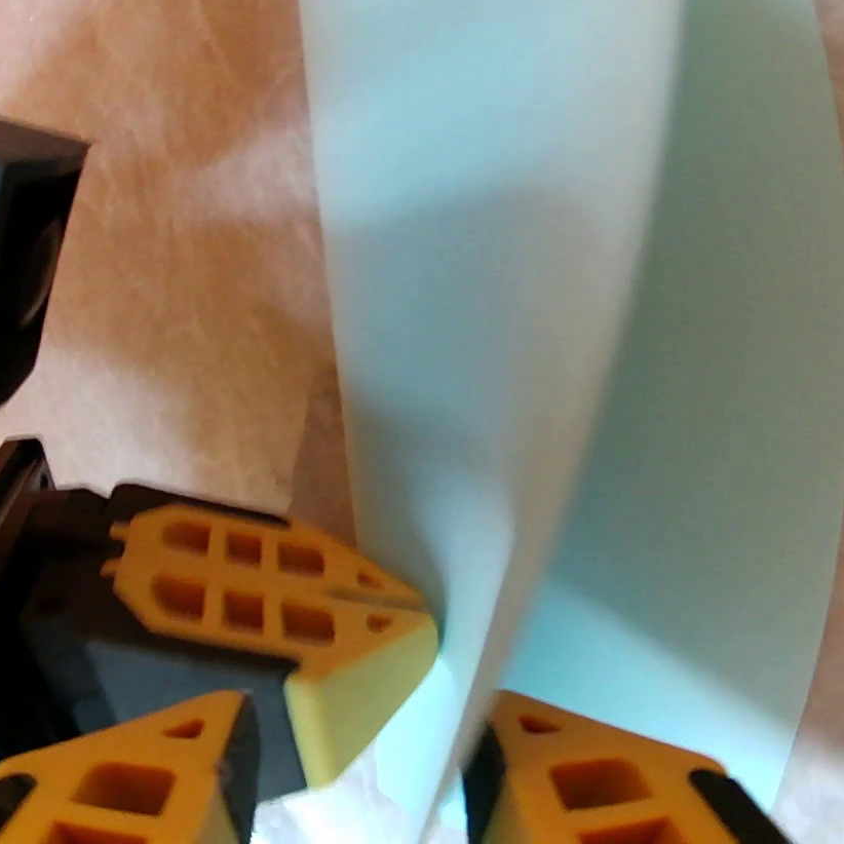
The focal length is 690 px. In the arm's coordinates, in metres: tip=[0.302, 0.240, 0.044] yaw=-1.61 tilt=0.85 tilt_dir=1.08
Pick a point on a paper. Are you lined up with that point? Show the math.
Paper: pixel (680, 608)
Spot straight below the gripper: (514, 598)
Gap right in the picture ≈ 0.033 m
Gap up in the picture ≈ 0.008 m
Picture right, in the arm's axes = (cos(yaw), sin(yaw)) = (cos(-1.61), sin(-1.61)) = (-0.039, -0.999)
Picture up, in the arm's axes = (-sin(yaw), cos(yaw)) = (0.999, -0.039)
Move = gap right × picture right + gap up × picture up = 0.033 × (-0.039, -0.999) + 0.008 × (0.999, -0.039) = (0.007, -0.033) m
Goal = tip + move = (0.302, 0.240) + (0.007, -0.033) = (0.309, 0.207) m
Distance to move = √(0.007² + (-0.033)²) = 0.034 m
Lined up (within 0.02 m)? 0.034 ≥ 0.02, so no
